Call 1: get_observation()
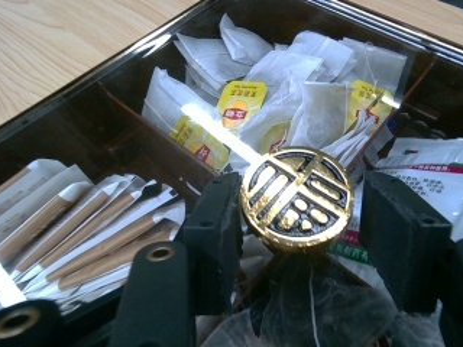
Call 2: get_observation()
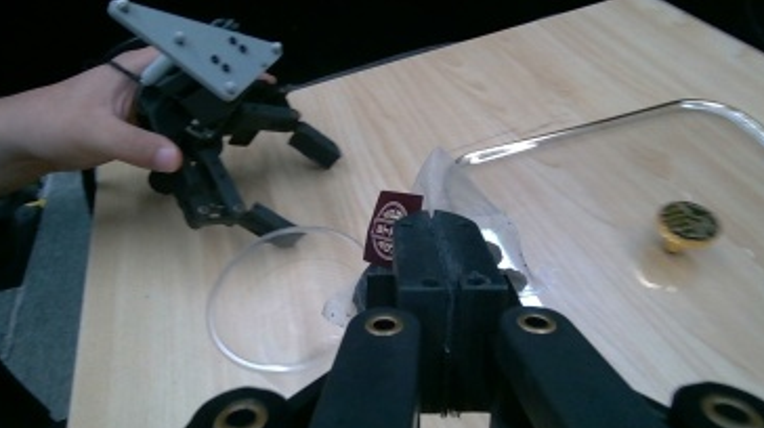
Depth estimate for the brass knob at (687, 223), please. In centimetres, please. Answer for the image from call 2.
26.5cm

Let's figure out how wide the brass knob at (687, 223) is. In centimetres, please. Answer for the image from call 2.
3.3cm

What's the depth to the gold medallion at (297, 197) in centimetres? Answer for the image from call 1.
9.1cm

